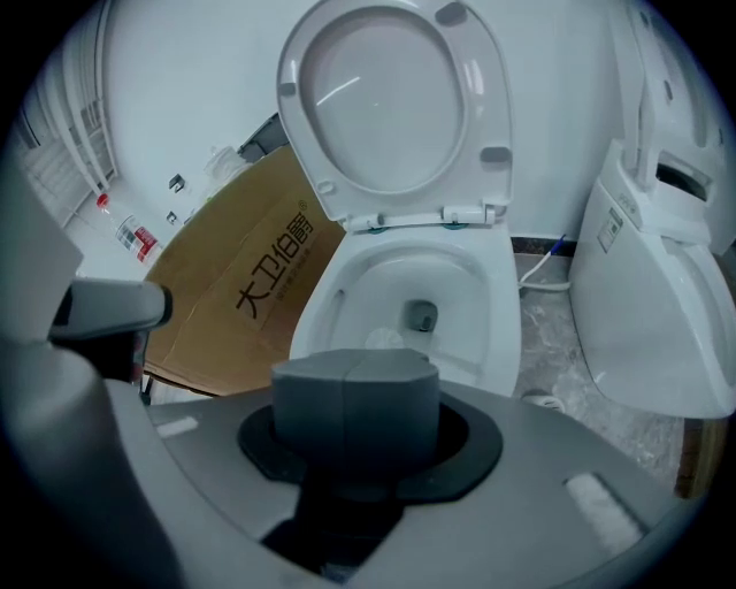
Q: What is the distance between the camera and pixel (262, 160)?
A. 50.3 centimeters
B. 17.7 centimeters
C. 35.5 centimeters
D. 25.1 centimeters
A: C
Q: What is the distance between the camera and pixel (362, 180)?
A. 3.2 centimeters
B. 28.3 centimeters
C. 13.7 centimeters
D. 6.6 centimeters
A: B
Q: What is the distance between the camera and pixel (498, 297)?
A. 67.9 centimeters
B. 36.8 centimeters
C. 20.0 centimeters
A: C
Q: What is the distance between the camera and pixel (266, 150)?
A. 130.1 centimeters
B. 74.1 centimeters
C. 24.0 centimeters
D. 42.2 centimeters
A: D
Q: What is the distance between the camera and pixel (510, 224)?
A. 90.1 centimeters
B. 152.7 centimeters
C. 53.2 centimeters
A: C
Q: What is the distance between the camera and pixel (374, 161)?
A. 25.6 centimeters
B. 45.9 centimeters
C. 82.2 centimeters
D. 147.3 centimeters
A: A
